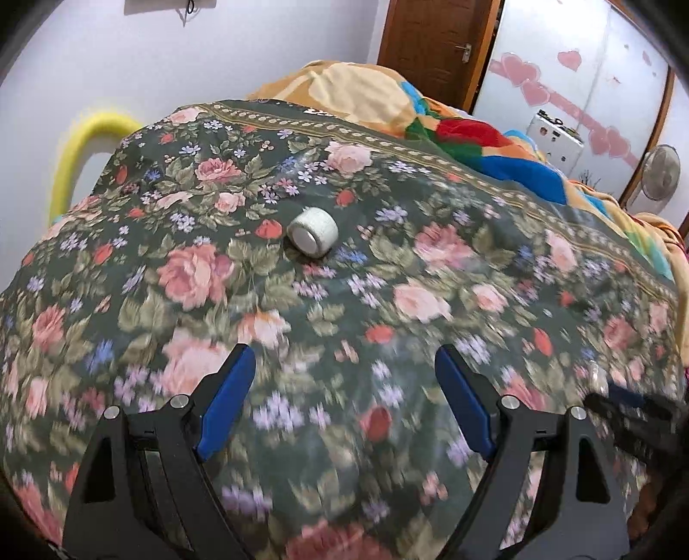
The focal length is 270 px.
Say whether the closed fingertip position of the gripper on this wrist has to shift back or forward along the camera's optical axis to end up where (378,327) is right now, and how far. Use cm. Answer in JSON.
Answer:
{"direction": "forward", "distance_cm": 5.2}

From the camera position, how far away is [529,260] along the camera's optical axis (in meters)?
0.23

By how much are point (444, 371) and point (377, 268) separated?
12.7 centimetres

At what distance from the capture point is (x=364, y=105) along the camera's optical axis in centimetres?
34.8

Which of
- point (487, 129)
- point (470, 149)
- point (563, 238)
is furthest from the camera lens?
point (487, 129)

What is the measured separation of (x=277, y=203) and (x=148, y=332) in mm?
166

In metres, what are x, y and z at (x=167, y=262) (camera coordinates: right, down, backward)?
(-0.134, -0.011, -0.167)

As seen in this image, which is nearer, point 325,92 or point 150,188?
point 150,188

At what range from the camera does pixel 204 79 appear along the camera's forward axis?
72.9 centimetres

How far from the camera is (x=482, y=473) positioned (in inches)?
4.45

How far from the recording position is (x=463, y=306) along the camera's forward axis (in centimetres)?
20.0

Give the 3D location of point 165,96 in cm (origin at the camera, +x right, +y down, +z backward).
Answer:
(-65.4, -65.7, -61.9)

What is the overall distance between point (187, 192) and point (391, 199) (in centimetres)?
21.4

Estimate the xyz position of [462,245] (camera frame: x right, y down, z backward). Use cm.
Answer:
(11.3, -3.1, -23.7)

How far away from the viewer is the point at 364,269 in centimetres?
21.6

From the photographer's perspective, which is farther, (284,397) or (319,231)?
(319,231)

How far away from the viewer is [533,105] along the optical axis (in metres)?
1.12

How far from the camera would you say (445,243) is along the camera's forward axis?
0.24 meters

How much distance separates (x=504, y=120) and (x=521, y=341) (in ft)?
5.98

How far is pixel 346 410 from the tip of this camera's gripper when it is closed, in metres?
0.04

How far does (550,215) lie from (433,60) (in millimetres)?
2353

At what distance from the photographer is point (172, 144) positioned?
25.8 centimetres

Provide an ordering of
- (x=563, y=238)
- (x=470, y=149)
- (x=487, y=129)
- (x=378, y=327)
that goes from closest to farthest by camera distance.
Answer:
(x=378, y=327) < (x=563, y=238) < (x=470, y=149) < (x=487, y=129)

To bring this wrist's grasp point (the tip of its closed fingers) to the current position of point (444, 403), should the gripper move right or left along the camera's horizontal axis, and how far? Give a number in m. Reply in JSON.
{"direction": "right", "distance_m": 0.063}

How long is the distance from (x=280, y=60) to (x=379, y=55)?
135.5 centimetres

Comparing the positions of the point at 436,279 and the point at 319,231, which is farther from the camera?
the point at 436,279

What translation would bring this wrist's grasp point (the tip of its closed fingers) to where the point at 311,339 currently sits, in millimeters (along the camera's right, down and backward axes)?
(-22, 6, -40)
